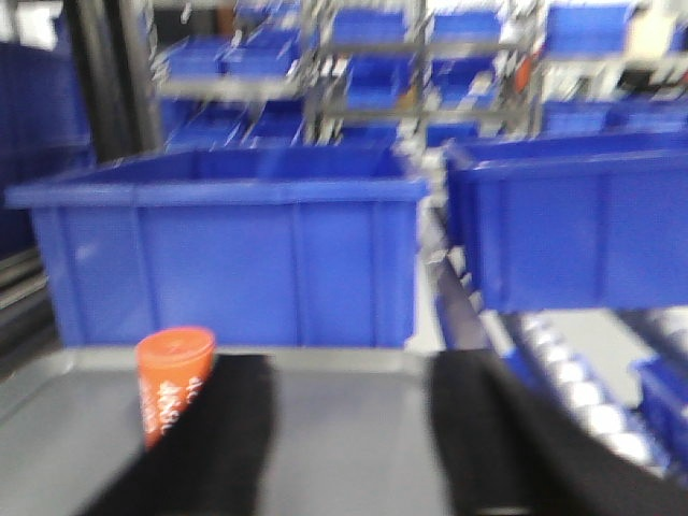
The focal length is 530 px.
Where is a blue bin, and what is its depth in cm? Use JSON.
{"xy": [283, 246], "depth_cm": 45.5}
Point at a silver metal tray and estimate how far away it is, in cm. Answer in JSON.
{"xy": [352, 446], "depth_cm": 35.9}
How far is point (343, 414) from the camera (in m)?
0.392
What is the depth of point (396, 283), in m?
0.458
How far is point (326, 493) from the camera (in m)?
0.318
